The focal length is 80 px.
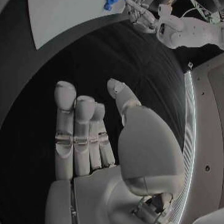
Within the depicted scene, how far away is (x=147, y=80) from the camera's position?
100.9 cm

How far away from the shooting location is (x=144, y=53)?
111.1cm

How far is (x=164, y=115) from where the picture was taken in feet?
3.38

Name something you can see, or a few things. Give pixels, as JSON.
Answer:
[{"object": "palm", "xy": [102, 156]}]

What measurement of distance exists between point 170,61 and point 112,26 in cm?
160.6

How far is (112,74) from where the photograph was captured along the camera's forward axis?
0.78 meters

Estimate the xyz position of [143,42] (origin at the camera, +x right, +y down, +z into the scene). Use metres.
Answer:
(0.528, -0.959, 1.185)

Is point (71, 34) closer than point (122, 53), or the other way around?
point (71, 34)

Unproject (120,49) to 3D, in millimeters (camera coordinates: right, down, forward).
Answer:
(94, -603, 897)

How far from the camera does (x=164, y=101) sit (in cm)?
110.9

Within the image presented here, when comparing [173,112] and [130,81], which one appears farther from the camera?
[173,112]

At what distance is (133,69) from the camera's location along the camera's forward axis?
3.019 ft

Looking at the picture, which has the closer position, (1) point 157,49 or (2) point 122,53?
(2) point 122,53

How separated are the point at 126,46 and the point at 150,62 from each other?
45.0cm

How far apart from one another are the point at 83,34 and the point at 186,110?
7.358 ft

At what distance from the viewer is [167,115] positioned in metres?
1.08

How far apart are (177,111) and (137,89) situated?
40.85 inches

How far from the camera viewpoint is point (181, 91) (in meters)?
1.61
